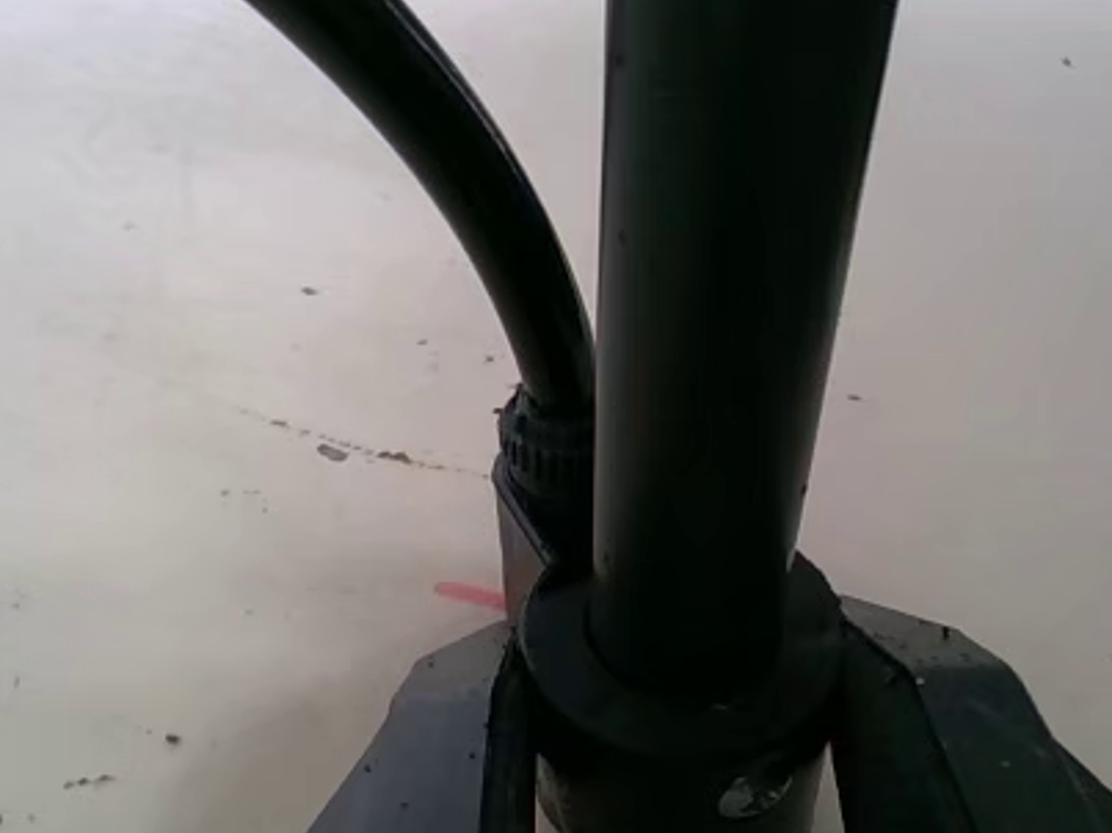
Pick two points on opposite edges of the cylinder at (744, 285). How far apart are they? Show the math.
Real size ≈ 1.5 cm
Edges: (599, 281), (842, 289)
Apparent size = √((842 - 599)² + (289 - 281)²) = 243 px
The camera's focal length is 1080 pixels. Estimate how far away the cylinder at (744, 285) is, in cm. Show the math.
Distance = focal length · real size / apparent size = 1080 · 1.5 / 243 = 6.7 cm
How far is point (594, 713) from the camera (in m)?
0.083
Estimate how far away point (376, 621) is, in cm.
12.2
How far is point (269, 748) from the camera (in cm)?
10.9
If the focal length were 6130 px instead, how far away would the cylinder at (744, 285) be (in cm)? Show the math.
Distance = focal length · real size / apparent size = 6130 · 1.5 / 243 = 37.8 cm
